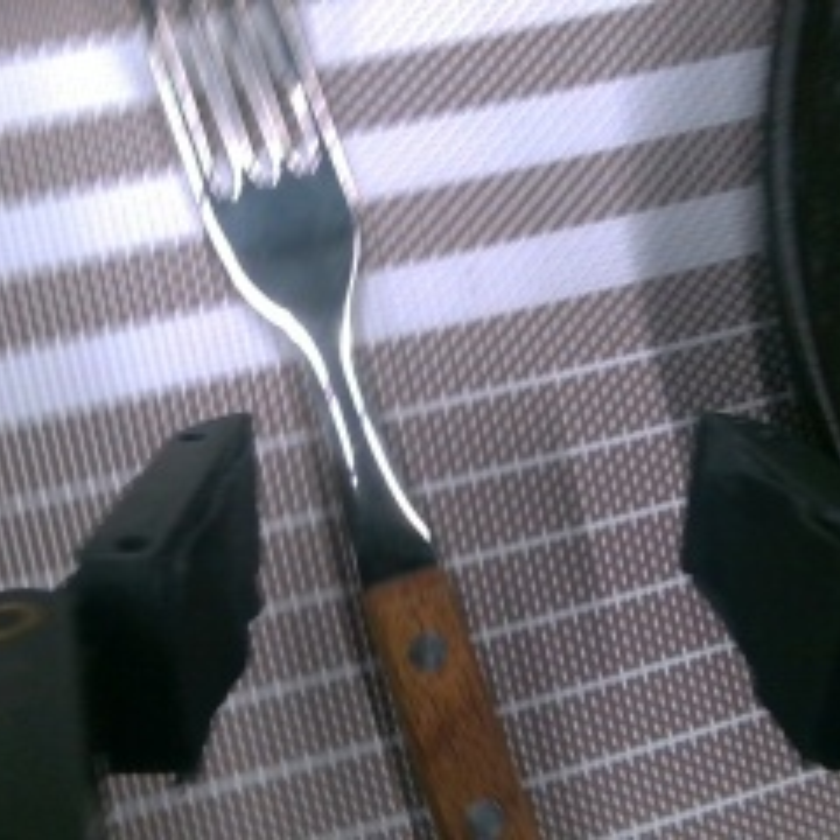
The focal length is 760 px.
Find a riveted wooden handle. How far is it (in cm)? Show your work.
Location: (414, 614)
Edges: (407, 727), (486, 699)
Apparent size = sqrt((486 - 407)^2 + (727 - 699)^2) = 84 px
True size ≈ 1.3 cm
Distance from the camera = focal length * true size / apparent size = 760 * 1.3 / 84 = 11.8 cm
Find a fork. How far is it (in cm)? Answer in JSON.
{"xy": [232, 68], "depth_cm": 12.0}
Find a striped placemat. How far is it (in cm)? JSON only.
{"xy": [43, 334], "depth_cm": 11.8}
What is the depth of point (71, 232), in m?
0.118
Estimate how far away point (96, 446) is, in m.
0.119
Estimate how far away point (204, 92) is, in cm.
12.0
